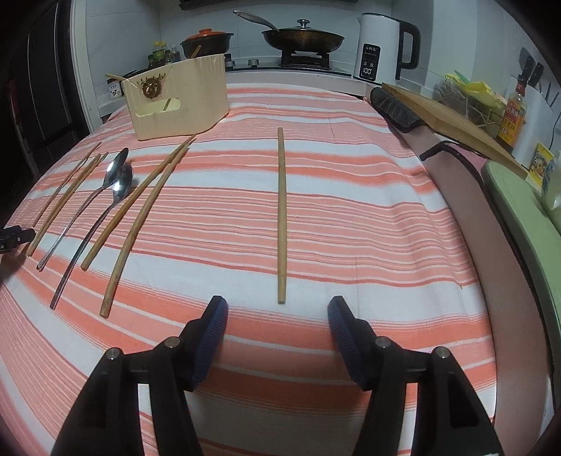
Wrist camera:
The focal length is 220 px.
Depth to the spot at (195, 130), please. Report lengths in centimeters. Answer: 29.0
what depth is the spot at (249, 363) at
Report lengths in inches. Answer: 4.1
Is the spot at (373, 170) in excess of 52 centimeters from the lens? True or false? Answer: false
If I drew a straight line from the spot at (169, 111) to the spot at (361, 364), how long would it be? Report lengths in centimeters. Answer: 37.5
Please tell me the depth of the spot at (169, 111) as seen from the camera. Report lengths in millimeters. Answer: 262
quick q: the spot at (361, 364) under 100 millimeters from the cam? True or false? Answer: true
